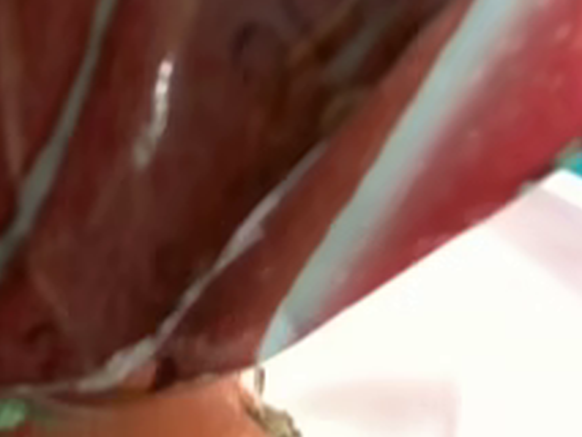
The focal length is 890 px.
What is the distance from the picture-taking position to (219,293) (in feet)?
0.145

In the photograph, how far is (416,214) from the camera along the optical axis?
0.159 ft

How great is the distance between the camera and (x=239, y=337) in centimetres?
4.9

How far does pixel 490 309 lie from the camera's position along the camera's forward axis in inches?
3.88

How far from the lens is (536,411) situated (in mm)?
106
